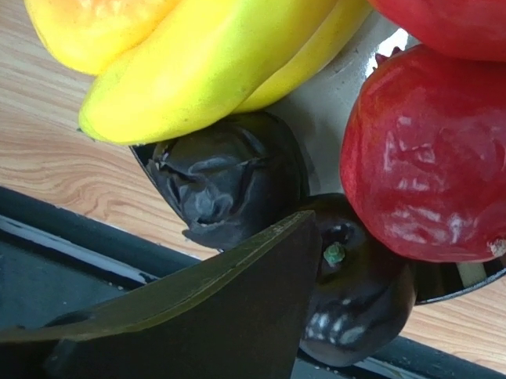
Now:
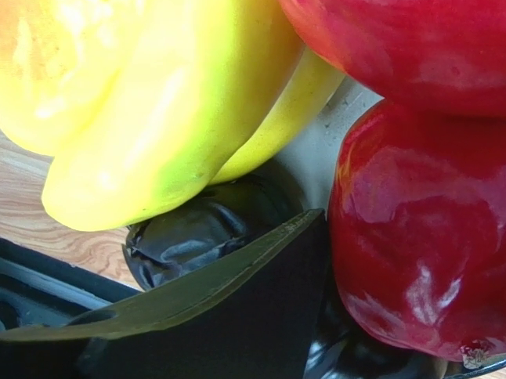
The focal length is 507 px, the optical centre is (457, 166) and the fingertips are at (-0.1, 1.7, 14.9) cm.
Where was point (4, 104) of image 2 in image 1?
[58, 20]
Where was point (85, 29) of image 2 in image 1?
out of view
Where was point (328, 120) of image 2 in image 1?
[339, 66]
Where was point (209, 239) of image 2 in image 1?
[234, 157]
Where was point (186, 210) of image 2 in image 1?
[213, 131]
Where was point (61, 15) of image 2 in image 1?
out of view
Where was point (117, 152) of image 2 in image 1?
[177, 61]
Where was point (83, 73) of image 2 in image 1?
out of view
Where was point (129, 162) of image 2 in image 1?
[188, 70]
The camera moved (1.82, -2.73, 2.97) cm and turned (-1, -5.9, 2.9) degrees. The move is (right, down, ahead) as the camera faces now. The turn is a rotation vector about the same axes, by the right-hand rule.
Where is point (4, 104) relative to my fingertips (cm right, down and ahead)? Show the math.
Match in image 1: (58, 20)
Lens distortion: small
Without the rotation = (58, 20) rotated by (1, 5.9, -2.9) degrees = (128, 39)
Disparity in x = 128 - 4 = 124 px
Pixels from centre = 128 - 457 = -329 px
Depth = (focal length * move right - pixels from centre * move ahead) / disparity = (507 * 1.82 - (-329) * 2.97) / 124 = (922.74 - (-977.13)) / 124 = 1899.87 / 124 = 15.3 cm
Right of the camera ≈ -13.9 cm
Down from the camera ≈ -1.9 cm
Offset = (right, down, depth) - fingertips = (-13.9, -1.9, 15.3) - (-0.1, 1.7, 14.9) = (-13.8, -3.6, 0.4) cm
If I closed now, would that point be between the fingertips? no
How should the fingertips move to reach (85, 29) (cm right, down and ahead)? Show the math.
Match in image 1: out of view, so can't triangulate
Depth by eye ≈ 13.7 cm
Right of the camera ≈ -10.2 cm
Down from the camera ≈ -3.8 cm
Offset = (right, down, depth) - fingertips = (-10.2, -3.8, 13.7) - (-0.1, 1.7, 14.9) = (-10.1, -5.5, -1.2) cm
If I closed now, would that point be between the fingertips? no
